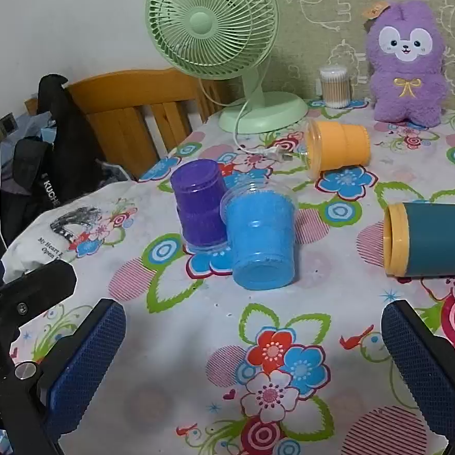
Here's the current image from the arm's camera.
<question>To drag the purple plastic cup at (196, 182) away from the orange plastic cup at (334, 144), should I pull it leftward in the picture?</question>
<answer>Yes.</answer>
<question>Looking through the camera, which side of the orange plastic cup at (334, 144) does the blue cup at (259, 210) not sit on, right or left?</question>
<answer>Right.</answer>
